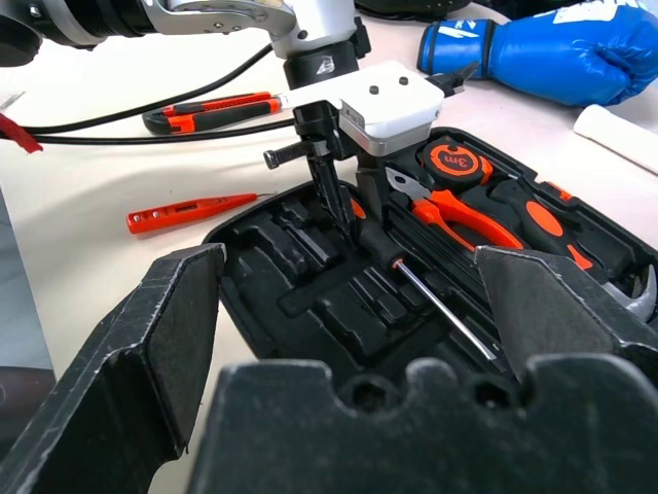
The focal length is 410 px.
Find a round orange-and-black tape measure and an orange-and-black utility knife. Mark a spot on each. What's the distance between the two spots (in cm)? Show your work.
Round orange-and-black tape measure: at (452, 161), depth ≈ 36.2 cm
Orange-and-black utility knife: at (211, 109), depth ≈ 41.6 cm
Offset across the image ≈ 23.6 cm
Depth offset = 41.6 − 36.2 = 5.4 cm
Distance = √(offset across the image² + depth offset²) = √(23.6² + 5.4²) = 24.2 cm
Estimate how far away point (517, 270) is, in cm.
8.3
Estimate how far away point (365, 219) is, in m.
0.305
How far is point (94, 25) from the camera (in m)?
0.228
